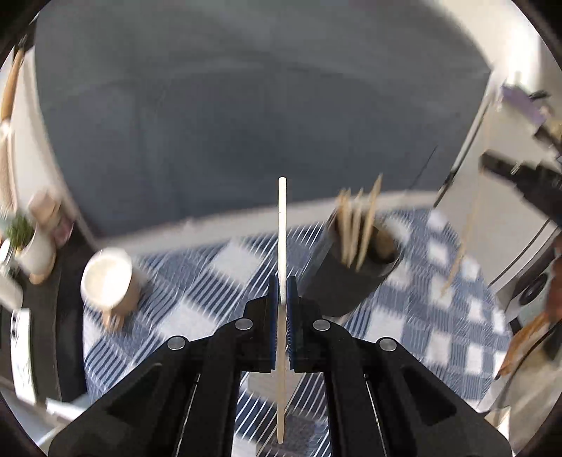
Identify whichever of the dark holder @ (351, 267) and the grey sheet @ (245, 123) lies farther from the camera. Farther: the grey sheet
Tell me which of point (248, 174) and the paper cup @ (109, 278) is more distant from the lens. Point (248, 174) is further away.
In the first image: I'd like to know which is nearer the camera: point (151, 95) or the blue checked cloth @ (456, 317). Point (151, 95) is nearer the lens.
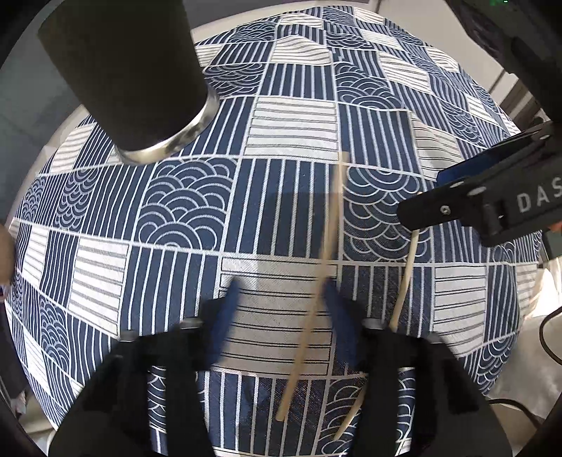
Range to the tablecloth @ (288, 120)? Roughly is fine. It's 167 mm away.
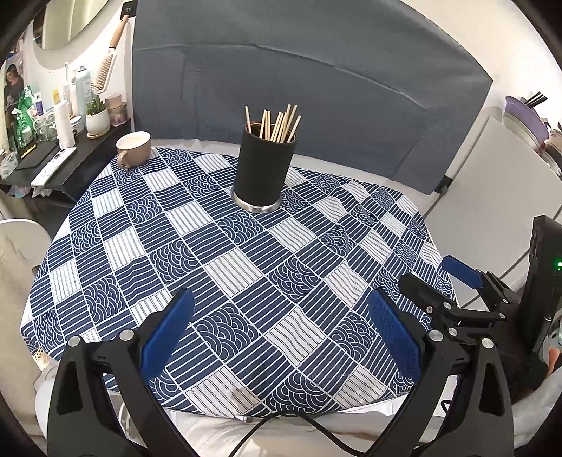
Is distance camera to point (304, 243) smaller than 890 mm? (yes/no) yes
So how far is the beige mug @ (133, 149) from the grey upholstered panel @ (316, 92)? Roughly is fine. roughly 501 mm
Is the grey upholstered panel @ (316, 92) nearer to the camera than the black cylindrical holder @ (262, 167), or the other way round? The black cylindrical holder is closer to the camera.
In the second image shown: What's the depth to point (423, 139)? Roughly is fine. About 163 mm from the camera.
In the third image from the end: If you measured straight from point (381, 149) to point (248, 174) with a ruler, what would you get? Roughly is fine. 321 mm
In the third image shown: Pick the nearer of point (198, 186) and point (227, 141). It looks like point (198, 186) is nearer.
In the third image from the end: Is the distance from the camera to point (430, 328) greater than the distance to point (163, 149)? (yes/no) yes
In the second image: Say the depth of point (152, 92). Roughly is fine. It's 109 mm away.
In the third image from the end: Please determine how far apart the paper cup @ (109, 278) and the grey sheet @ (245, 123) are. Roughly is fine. 326 mm or so.
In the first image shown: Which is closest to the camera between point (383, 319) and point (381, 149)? Going with point (383, 319).
